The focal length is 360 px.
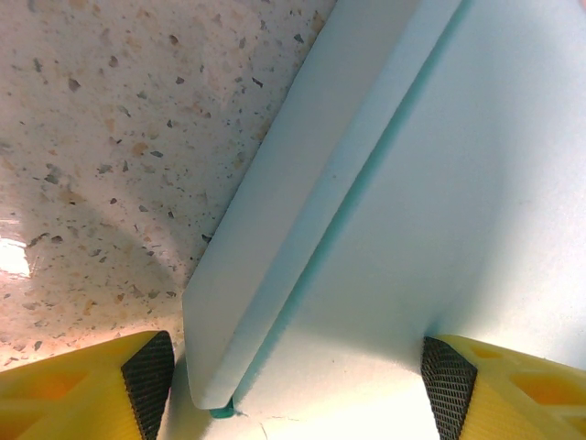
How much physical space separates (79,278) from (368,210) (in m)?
0.07

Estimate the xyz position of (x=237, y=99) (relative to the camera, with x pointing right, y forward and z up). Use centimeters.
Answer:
(-1.4, 8.9, 3.0)

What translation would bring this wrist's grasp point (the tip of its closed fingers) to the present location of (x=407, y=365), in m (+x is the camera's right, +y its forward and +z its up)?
(0.028, -0.003, -0.003)

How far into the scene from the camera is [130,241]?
0.304 ft

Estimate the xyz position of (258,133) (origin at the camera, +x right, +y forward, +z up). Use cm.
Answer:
(-0.9, 9.5, 2.3)

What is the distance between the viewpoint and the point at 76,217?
0.282 feet

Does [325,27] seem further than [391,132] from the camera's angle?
Yes

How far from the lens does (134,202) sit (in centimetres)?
9.0

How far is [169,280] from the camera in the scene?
10.1 cm

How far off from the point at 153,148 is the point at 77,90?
1.9 centimetres

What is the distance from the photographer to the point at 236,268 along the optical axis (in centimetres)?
7.9

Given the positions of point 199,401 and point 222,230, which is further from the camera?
point 222,230

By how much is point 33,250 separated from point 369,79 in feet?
0.28

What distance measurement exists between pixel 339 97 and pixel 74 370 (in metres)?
0.07

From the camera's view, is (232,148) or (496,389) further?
(232,148)

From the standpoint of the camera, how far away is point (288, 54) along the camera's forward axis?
0.09 m

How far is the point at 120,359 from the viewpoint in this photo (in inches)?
2.85

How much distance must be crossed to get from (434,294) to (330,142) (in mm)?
46

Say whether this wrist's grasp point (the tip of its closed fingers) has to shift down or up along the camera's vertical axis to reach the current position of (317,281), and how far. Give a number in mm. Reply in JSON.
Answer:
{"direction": "up", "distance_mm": 22}

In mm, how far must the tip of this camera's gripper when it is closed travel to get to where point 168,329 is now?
41

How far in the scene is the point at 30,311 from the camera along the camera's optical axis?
0.09m

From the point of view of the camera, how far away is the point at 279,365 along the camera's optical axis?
0.07 metres

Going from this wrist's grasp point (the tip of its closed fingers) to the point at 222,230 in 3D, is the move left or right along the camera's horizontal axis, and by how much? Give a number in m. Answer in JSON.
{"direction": "left", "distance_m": 0.020}

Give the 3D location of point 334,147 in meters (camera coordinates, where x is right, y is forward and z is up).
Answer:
(0.008, 0.065, 0.013)
